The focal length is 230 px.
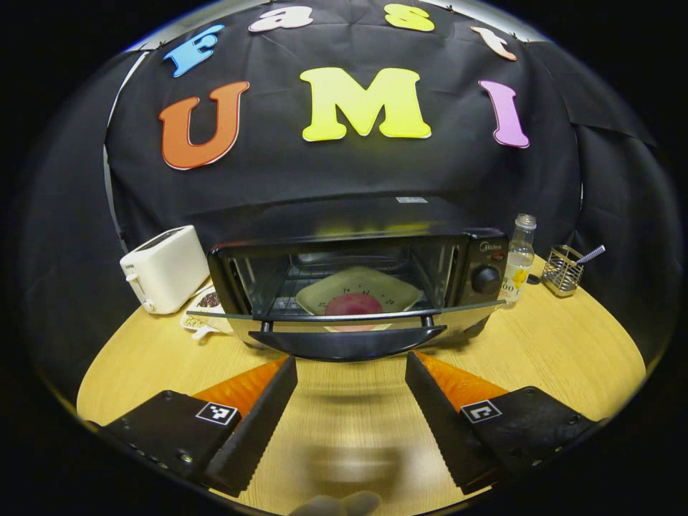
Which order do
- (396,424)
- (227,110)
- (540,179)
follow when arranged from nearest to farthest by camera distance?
(396,424) → (227,110) → (540,179)

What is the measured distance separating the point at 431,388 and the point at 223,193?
647mm

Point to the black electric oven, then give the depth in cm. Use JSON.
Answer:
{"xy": [479, 253], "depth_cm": 20.3}

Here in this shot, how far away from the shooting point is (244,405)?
3.11 inches

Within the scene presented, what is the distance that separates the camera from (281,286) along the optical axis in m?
0.38

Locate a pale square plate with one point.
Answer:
(391, 285)

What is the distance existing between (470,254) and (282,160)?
1.700ft

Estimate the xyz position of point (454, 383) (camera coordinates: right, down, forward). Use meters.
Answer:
(0.059, 0.077, 0.096)

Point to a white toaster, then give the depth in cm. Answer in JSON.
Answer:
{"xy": [165, 269], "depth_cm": 38.0}

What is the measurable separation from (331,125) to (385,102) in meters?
0.17

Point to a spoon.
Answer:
(593,254)

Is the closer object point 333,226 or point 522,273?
point 333,226

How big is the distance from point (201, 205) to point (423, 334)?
65.5cm

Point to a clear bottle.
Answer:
(519,256)

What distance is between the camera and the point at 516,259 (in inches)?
11.57

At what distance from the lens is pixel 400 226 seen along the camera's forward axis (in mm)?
230

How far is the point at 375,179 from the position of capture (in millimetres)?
553

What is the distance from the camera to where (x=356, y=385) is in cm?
24.6

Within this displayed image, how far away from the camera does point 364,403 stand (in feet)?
0.72

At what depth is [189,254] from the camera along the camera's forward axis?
1.560ft

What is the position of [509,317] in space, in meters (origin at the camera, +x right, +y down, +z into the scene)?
(0.285, 0.117, 0.309)

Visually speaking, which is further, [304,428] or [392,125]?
[392,125]

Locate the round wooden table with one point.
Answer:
[577,351]
